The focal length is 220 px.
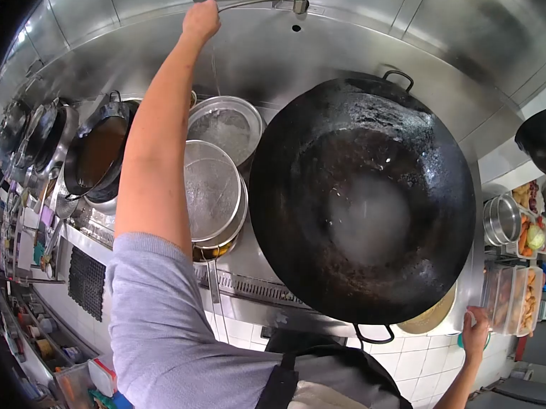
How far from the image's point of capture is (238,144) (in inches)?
27.87

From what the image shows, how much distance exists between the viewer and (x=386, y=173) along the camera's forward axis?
670 mm

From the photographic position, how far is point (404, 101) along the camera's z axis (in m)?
0.55

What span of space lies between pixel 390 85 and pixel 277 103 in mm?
509

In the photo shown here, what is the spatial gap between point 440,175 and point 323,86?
488 mm

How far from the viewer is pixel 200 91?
2.882ft

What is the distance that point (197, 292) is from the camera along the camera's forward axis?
0.701 feet

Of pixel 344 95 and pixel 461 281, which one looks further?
pixel 461 281

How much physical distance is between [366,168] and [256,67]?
61.2cm

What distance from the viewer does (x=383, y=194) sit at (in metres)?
0.67

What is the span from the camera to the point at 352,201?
2.148 feet

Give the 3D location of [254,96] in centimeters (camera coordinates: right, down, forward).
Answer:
(-9.7, -47.5, 88.7)

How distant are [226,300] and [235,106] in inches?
26.02

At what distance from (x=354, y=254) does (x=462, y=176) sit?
451 millimetres

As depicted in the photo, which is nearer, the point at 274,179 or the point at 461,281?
the point at 274,179

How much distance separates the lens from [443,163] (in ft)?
1.84

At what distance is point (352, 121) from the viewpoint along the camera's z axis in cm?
62.6

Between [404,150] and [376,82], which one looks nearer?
[376,82]

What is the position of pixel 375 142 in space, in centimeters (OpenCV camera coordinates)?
(33.2, -20.9, 64.4)

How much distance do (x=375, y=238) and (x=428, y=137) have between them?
1.308 ft

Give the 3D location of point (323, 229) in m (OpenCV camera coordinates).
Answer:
(0.145, 0.073, 0.620)
